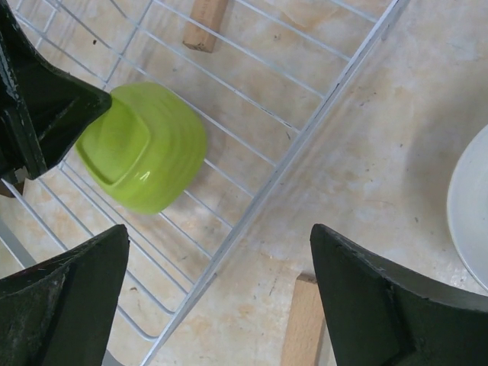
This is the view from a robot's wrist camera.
For the small lime-green bowl at 141,145 to line up with the gripper, a person would need to move it in this view to the right.
The position of the small lime-green bowl at 141,145, relative to the wooden block at 213,14 in the camera's left/right, up/down and forward/back directions, is 1.9 in to the left, 4.7 in down and 2.0 in back.
